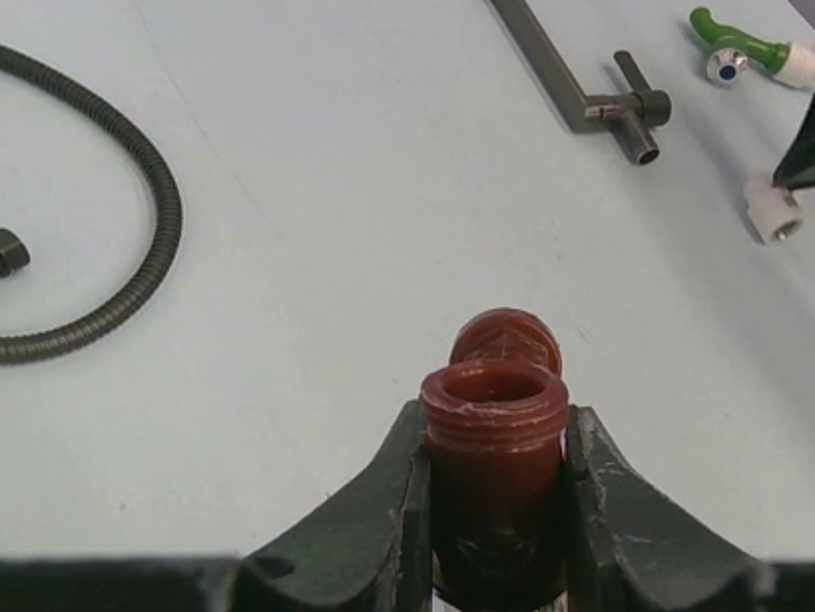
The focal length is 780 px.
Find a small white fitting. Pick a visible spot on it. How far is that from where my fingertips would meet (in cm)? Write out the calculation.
Where the fingertips would meet: at (507, 423), depth ~ 14.9 cm
Small white fitting: at (774, 206), depth ~ 60.2 cm
Forward = object depth - fingertip depth = 60.2 - 14.9 = 45.3 cm
Right of the fingertips ~ 20.1 cm
Down from the fingertips ~ -11.4 cm
Total distance = sqrt(forward**2 + right**2 + down**2) = sqrt(45.3**2 + 20.1**2 + (-11.4)**2) = 50.9 cm
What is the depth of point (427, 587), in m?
0.107
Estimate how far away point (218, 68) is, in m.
0.528
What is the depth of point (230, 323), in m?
0.428
